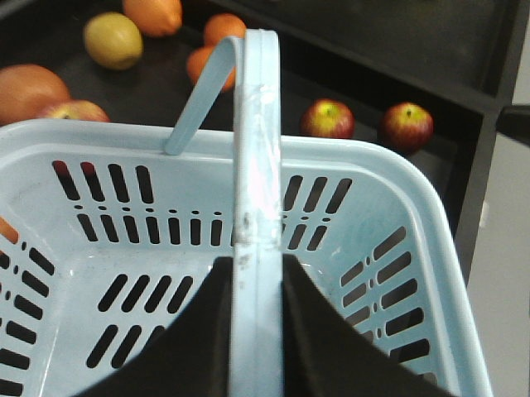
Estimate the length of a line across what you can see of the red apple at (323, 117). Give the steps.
Physical size ≈ 7.2 cm
Edge pixels: (302, 116), (354, 119)
Apparent size = sqrt((354 - 302)^2 + (119 - 116)^2) = 52 px
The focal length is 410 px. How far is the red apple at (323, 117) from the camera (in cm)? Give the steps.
Depth = focal length * physical size / apparent size = 410 * 7.2 / 52 = 56.8 cm
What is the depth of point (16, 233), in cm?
27.0
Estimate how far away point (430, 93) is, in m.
0.623
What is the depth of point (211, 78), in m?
0.177
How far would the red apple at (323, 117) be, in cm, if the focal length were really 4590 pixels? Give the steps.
Depth = focal length * physical size / apparent size = 4590 * 7.2 / 52 = 635.5 cm
